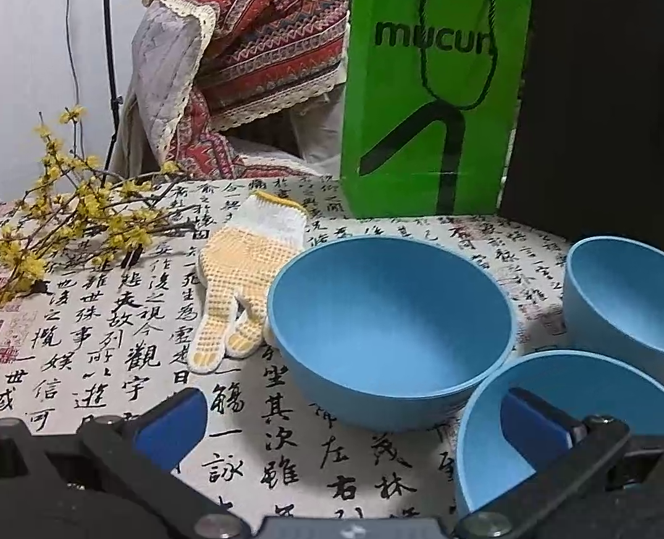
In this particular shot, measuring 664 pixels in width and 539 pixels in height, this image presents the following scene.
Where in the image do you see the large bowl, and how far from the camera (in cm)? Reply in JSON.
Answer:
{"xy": [390, 323], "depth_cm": 34.2}

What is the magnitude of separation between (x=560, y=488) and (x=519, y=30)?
18.22 inches

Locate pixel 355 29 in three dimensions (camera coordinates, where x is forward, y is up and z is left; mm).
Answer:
(438, 251, -22)

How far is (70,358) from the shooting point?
316 mm

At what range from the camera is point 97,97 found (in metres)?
1.462

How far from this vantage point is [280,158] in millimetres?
1057

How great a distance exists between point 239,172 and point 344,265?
593 mm

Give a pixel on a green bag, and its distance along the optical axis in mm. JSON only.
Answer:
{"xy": [430, 89], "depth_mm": 426}

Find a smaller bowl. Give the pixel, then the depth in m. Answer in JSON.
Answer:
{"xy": [643, 305], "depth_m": 0.347}

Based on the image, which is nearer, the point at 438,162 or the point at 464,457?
the point at 464,457

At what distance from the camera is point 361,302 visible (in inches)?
13.41

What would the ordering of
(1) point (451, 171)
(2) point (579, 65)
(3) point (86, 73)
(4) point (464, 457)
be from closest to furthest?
(4) point (464, 457) < (2) point (579, 65) < (1) point (451, 171) < (3) point (86, 73)

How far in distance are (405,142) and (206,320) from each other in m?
0.267

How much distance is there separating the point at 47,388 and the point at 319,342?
0.684 feet

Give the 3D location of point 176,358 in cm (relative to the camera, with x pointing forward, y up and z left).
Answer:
(32.5, -6.5, 11.6)

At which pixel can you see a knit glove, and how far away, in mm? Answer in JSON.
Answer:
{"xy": [247, 268], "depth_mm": 388}

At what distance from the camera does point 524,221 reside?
50.9cm

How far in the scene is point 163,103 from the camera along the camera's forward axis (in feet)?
2.582

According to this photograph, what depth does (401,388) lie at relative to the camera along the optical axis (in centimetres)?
30.5

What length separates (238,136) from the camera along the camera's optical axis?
1.087 m

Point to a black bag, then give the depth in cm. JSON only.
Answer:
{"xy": [630, 113], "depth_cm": 38.2}

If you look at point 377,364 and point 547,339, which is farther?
point 547,339
